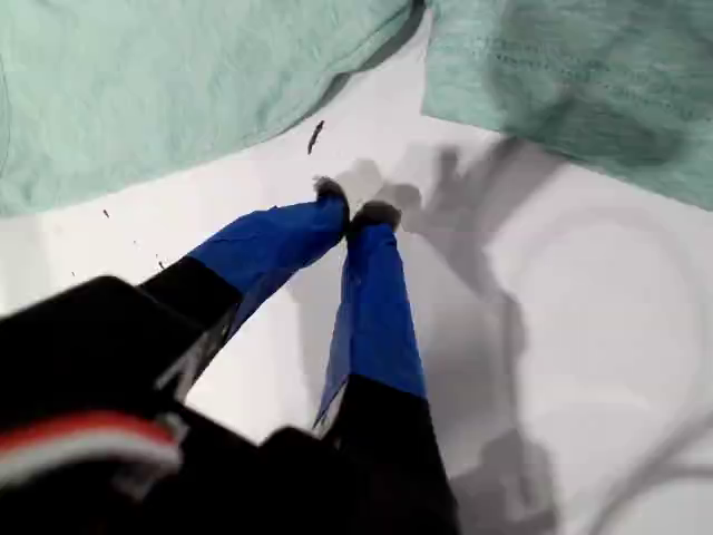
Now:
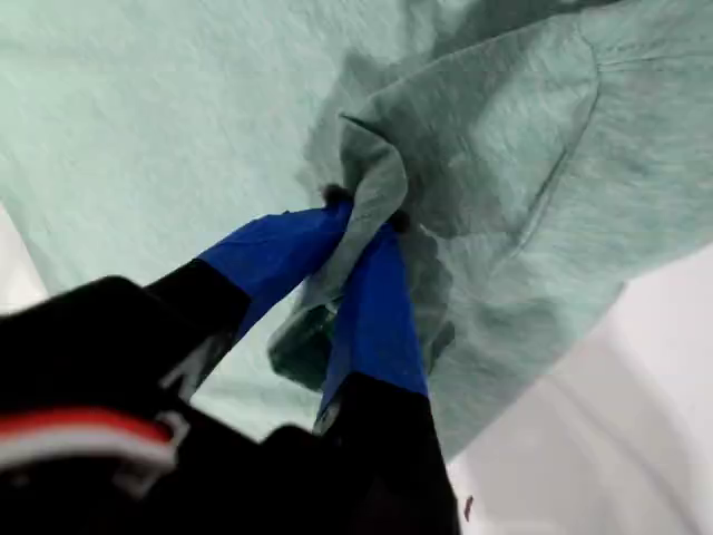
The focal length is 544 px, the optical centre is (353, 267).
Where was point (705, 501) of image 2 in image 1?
[574, 182]
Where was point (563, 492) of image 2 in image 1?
[419, 172]
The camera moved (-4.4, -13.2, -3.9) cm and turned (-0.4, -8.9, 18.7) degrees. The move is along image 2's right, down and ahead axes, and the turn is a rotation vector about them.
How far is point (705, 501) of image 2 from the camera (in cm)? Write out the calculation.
In image 1: (574, 182)
Lens distortion: small
Without the rotation = (574, 182) rotated by (0.4, 8.9, -18.7) degrees = (635, 86)
Disparity in y = 86 - 501 = -415 px
Pixels from centre = 86 - 267 = -181 px
Depth = (focal length · move down - pixels from centre · move ahead) / disparity = (544 · (-13.2) - (-181) · (-3.9)) / (-415) = (-7180.8 - 705.9) / (-415) = -7886.7 / (-415) = 19.0 cm
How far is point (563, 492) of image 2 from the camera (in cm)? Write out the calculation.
In image 1: (419, 172)
Lens distortion: small
Without the rotation = (419, 172) rotated by (0.4, 8.9, -18.7) degrees = (470, 135)
Disparity in y = 135 - 492 = -357 px
Pixels from centre = 135 - 267 = -132 px
Depth = (focal length · move down - pixels from centre · move ahead) / disparity = (544 · (-13.2) - (-132) · (-3.9)) / (-357) = (-7180.8 - 514.8) / (-357) = -7695.6 / (-357) = 21.6 cm
